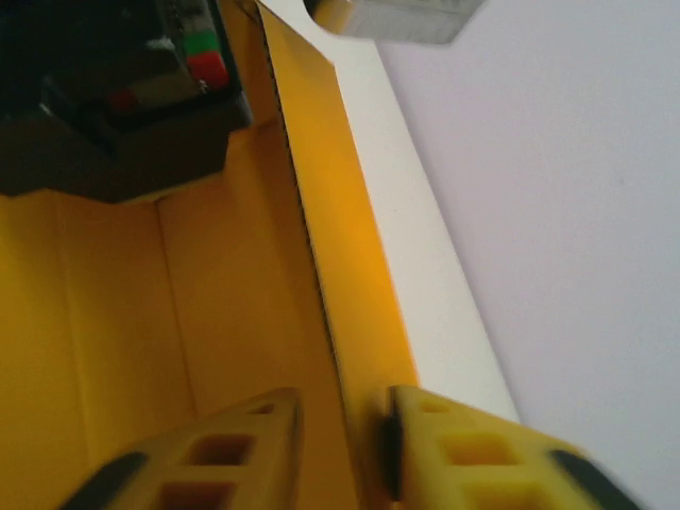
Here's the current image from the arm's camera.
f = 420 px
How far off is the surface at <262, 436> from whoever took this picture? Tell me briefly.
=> Somewhere near 7.0 centimetres.
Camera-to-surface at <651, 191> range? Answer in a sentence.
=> I'd say 36.7 centimetres.
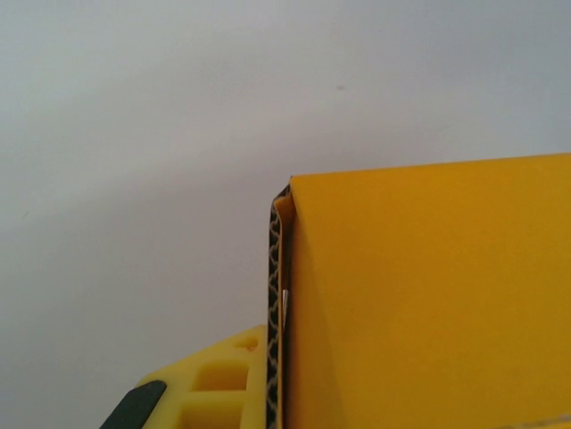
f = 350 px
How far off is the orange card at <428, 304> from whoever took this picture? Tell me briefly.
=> Somewhere near 6.7 centimetres.
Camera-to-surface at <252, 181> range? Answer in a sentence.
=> I'd say 22.1 centimetres.
